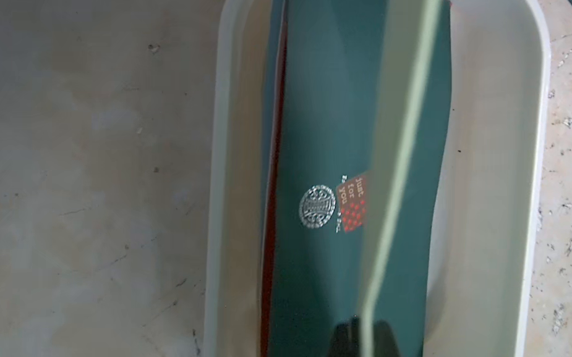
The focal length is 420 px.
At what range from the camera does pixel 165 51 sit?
26.1 cm

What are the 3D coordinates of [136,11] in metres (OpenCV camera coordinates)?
(-0.086, -0.094, 0.257)

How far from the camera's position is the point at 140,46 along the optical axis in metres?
0.260

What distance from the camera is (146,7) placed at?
0.257 metres

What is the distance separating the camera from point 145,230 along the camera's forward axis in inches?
10.89

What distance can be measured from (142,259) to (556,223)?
10.91 inches

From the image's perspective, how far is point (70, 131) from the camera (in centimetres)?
26.8

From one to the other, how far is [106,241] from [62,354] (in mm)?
65

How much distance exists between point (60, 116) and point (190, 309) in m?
0.131

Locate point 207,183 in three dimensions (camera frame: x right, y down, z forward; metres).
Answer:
(-0.045, 0.001, 0.272)

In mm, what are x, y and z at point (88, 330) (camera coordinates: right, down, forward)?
(-109, 79, 286)

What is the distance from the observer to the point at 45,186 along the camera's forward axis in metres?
0.273

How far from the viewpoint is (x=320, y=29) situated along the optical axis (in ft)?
0.614

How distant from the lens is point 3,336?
286mm

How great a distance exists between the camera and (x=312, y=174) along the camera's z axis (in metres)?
0.197

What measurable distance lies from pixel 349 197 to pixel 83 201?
0.161 metres

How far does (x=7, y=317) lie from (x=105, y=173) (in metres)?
0.090
